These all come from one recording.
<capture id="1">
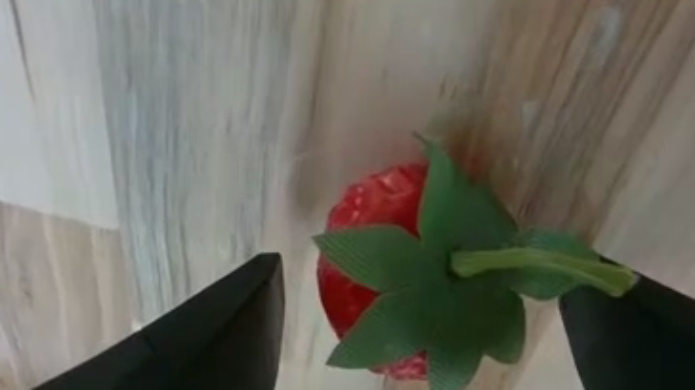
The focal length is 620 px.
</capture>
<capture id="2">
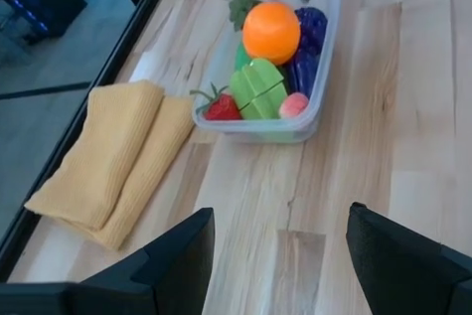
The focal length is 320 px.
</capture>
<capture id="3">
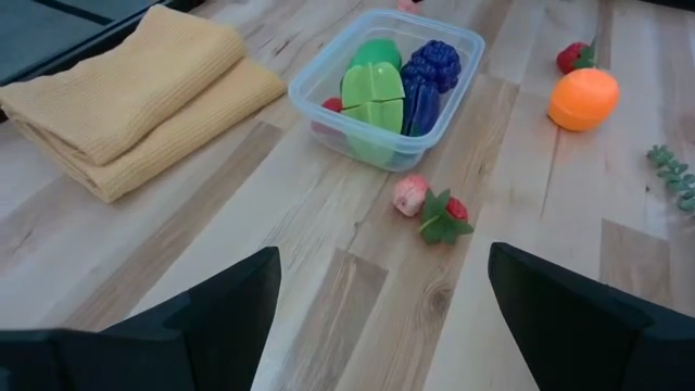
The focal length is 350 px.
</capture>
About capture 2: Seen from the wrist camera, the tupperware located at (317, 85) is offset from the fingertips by 1.7 inches right.
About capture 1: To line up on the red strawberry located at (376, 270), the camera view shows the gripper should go up.
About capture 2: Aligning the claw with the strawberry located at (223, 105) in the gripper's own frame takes 1.3 inches left and 0.3 inches up.
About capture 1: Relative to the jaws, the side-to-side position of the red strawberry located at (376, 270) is 0.3 inches left.
